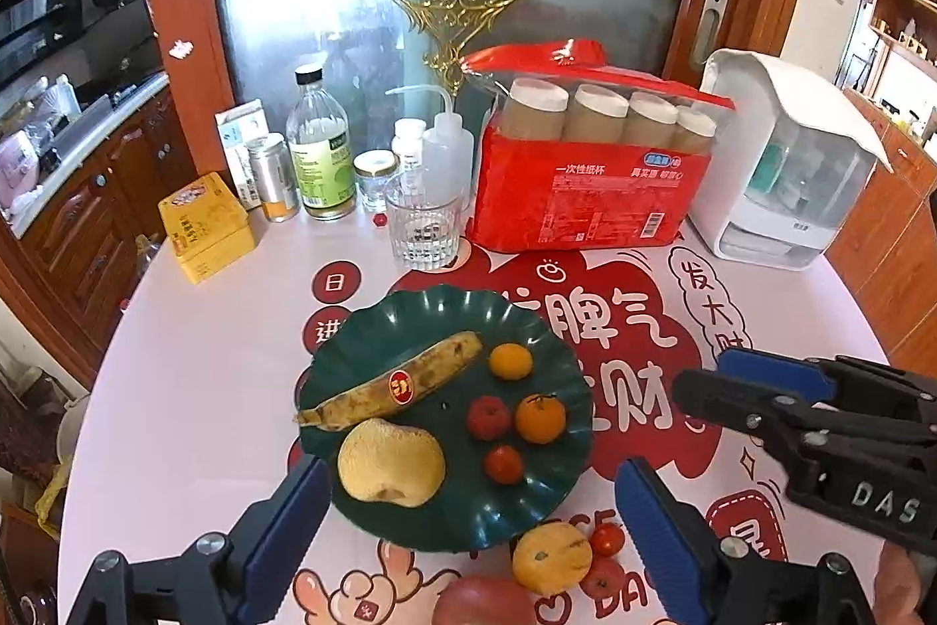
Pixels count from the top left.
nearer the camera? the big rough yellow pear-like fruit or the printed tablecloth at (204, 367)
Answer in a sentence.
Between the big rough yellow pear-like fruit and the printed tablecloth, the one closer to the camera is the big rough yellow pear-like fruit.
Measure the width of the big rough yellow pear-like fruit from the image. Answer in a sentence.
The physical width of the big rough yellow pear-like fruit comes out to 7.3 cm.
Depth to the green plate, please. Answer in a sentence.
Relative to the camera, the green plate sits at a depth of 37.4 cm.
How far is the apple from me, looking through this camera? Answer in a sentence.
The picture puts the apple at a depth of 20.4 cm.
